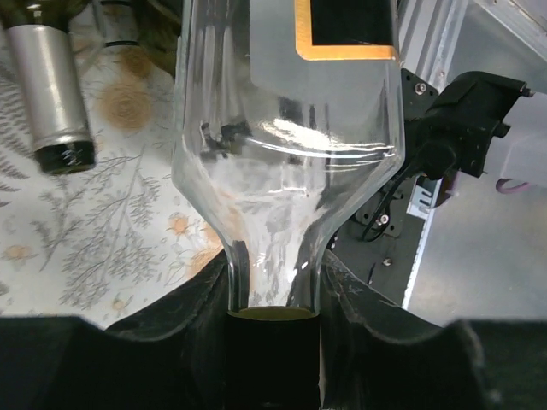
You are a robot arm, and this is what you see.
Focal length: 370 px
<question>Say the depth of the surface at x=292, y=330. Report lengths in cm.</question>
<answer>10.5 centimetres</answer>
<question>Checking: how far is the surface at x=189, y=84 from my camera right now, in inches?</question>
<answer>4.3 inches</answer>
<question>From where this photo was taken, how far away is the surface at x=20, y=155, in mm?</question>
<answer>309 millimetres</answer>
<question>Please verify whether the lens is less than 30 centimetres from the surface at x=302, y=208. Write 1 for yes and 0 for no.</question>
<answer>1</answer>
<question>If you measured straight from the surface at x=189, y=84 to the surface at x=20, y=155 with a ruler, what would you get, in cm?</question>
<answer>27.2 centimetres</answer>
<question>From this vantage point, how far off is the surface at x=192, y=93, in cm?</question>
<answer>11.0 centimetres</answer>
